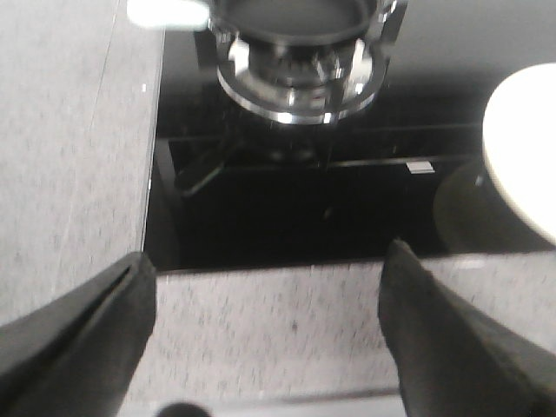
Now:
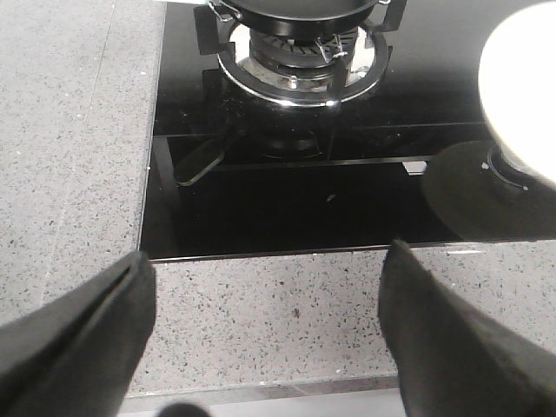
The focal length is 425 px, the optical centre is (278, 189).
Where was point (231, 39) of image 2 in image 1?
[230, 54]
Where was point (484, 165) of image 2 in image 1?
[479, 179]
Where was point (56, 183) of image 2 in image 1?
[59, 199]
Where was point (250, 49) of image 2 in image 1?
[249, 63]
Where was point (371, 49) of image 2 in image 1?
[369, 61]
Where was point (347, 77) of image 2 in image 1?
[344, 93]
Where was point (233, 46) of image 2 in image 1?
[232, 63]
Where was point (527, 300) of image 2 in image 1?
[519, 311]
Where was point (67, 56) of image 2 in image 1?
[69, 71]
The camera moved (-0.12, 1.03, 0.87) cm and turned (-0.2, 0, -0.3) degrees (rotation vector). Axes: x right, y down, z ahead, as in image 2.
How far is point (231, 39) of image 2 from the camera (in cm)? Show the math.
Same point in image 1: (230, 54)
Lens distortion: small
Without the rotation = (230, 54) rotated by (0.2, 0, 0.3) degrees = (231, 52)
Parallax in y = 52 − 39 = 13 px
Pixels from centre = 52 − 189 = -137 px
Depth = (focal length × move down − pixels from centre × move ahead) ÷ parallax = (425 × 1.03 − (-137) × 0.87) ÷ 13 = (437.75 − (-119.19)) ÷ 13 = 556.94 ÷ 13 = 42.8 cm
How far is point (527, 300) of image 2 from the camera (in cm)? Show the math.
Same point in image 1: (519, 311)
Lens distortion: small
Without the rotation = (519, 311) rotated by (0.2, 0, 0.3) degrees = (518, 311)
Parallax in y = 311 − 300 = 11 px
Pixels from centre = 311 − 189 = 122 px
Depth = (focal length × move down − pixels from centre × move ahead) ÷ parallax = (425 × 1.03 − 122 × 0.87) ÷ 11 = (437.75 − 106.14) ÷ 11 = 331.61 ÷ 11 = 30.1 cm
